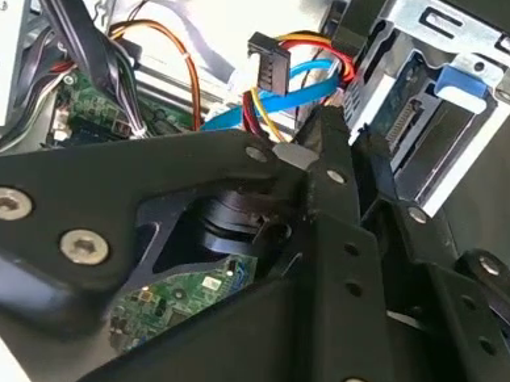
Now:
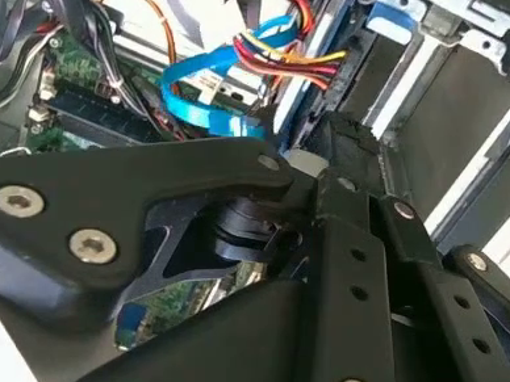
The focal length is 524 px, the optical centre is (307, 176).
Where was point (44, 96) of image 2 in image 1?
[58, 137]
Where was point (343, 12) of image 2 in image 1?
[402, 71]
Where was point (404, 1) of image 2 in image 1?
[479, 67]
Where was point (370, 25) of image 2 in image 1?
[438, 93]
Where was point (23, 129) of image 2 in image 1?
hidden
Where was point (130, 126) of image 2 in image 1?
hidden
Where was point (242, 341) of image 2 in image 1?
on the gripper
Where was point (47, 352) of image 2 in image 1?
on the gripper
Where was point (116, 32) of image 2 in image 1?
[135, 67]
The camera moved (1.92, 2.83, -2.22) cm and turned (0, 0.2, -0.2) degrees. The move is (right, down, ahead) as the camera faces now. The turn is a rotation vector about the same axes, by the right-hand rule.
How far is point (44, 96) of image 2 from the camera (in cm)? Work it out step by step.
In image 1: (58, 137)
Lens distortion: small
Without the rotation = (58, 137) rotated by (0, -0.2, 0.2) degrees = (56, 136)
Disparity in y = 136 − 96 = 40 px
Pixels from centre = 136 − 176 = -40 px
Depth = (focal length × move down − pixels from centre × move ahead) ÷ disparity = (524 × 2.83 − (-40) × (-2.22)) ÷ 40 = (1482.92 − 88.8) ÷ 40 = 1394.12 ÷ 40 = 34.9 cm
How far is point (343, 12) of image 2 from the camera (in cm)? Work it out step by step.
In image 1: (402, 71)
Lens distortion: small
Without the rotation = (402, 71) rotated by (0, -0.2, 0.2) degrees = (400, 71)
Disparity in y = 71 − 12 = 59 px
Pixels from centre = 71 − 176 = -105 px
Depth = (focal length × move down − pixels from centre × move ahead) ÷ disparity = (524 × 2.83 − (-105) × (-2.22)) ÷ 59 = (1482.92 − 233.1) ÷ 59 = 1249.82 ÷ 59 = 21.2 cm
